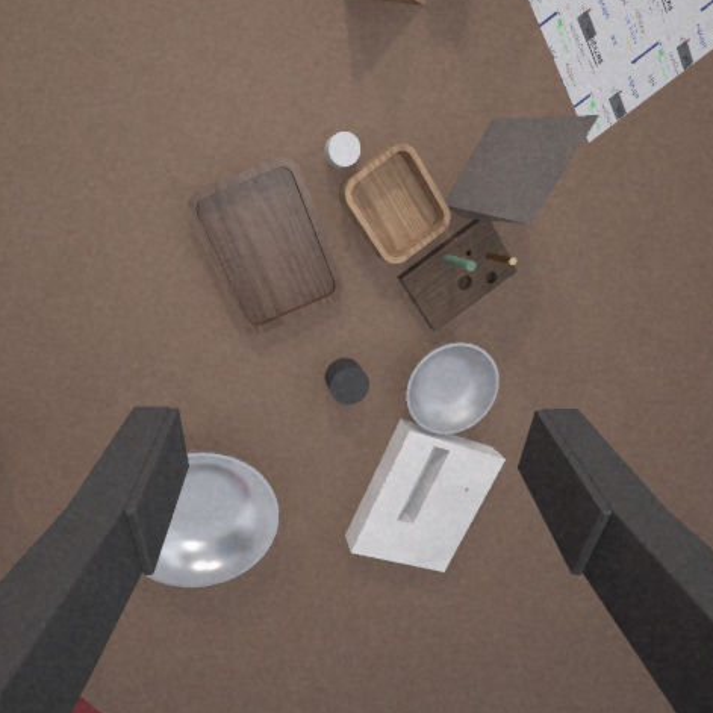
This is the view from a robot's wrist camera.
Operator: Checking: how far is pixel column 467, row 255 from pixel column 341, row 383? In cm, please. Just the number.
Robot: 16.6
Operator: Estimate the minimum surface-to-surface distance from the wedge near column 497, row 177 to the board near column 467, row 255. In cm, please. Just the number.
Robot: 0.7
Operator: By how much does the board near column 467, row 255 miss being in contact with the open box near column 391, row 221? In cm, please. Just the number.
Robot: 1.6
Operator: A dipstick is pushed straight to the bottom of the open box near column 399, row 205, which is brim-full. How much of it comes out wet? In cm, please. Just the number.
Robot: 2.0
